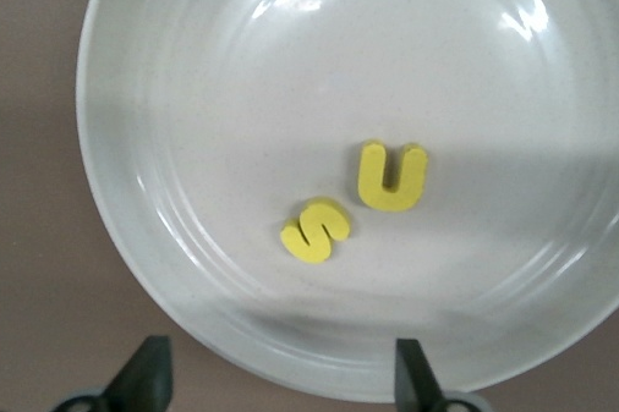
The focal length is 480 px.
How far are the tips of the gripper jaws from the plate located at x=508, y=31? Approximately 13.4 centimeters.
